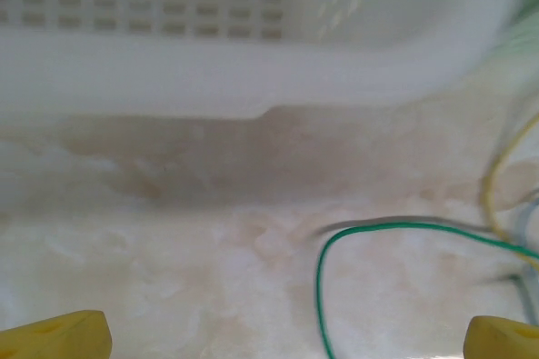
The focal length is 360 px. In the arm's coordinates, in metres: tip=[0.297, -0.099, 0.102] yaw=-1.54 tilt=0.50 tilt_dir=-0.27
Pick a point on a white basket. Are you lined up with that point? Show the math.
White basket: pixel (228, 62)
Going straight down, the gripper lands at: (259, 272)
Gap right in the image ≈ -0.016 m
Gap up in the image ≈ 0.063 m
Image right, in the arm's axes = (cos(yaw), sin(yaw)) = (cos(-1.54), sin(-1.54)) = (0.031, -1.000)
Image up, in the arm's axes = (-sin(yaw), cos(yaw)) = (1.000, 0.031)
Move = gap right * image right + gap up * image up = -0.016 * (0.031, -1.000) + 0.063 * (1.000, 0.031) = (0.063, 0.018) m
New position = tip + move = (0.297, -0.099) + (0.063, 0.018) = (0.360, -0.081) m
Distance to move = sqrt(0.063^2 + 0.018^2) = 0.066 m
Lined up (within 0.02 m)? 0.066 >= 0.02, so no
